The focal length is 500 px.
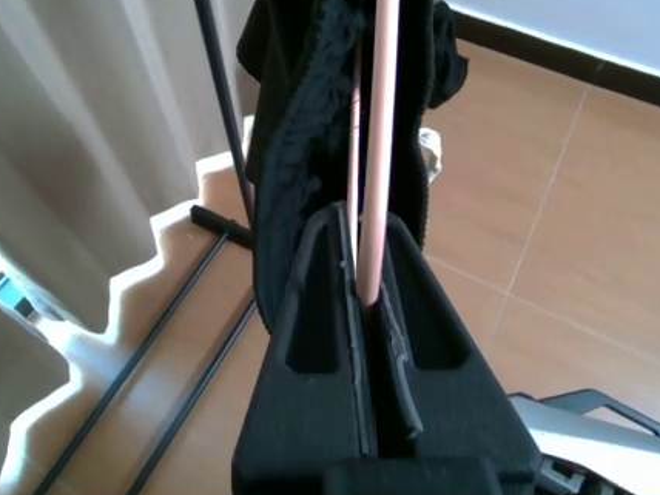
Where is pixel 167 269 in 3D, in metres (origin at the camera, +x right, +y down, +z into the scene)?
(-0.397, 0.052, 1.215)

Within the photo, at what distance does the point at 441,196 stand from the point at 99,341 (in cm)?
93.4

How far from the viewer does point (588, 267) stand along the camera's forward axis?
1271 millimetres

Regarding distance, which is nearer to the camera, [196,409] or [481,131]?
[196,409]

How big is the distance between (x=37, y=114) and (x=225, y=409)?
0.658 metres

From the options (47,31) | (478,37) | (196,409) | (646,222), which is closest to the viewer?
(47,31)

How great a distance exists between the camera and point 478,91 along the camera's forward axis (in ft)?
5.191

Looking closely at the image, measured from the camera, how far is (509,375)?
3.720 ft

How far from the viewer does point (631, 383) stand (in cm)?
112.4

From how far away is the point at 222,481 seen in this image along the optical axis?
0.975 metres

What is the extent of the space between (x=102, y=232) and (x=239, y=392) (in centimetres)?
44.3

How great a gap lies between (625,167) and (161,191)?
1.252m

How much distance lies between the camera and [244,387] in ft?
3.506

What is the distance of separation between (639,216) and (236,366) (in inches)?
43.39

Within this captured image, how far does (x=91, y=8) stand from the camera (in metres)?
0.754

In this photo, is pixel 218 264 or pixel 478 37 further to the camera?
pixel 478 37

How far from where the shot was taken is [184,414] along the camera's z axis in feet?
3.402

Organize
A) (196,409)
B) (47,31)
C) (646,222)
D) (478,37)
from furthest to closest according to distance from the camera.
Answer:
1. (478,37)
2. (646,222)
3. (196,409)
4. (47,31)

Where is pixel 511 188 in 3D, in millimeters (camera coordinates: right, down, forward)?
(498, -162, 1395)

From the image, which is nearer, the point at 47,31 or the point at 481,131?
the point at 47,31

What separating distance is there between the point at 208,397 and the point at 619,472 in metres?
0.757

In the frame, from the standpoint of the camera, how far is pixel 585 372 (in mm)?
1138

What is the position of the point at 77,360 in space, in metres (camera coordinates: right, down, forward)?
(-0.559, 0.249, 1.097)
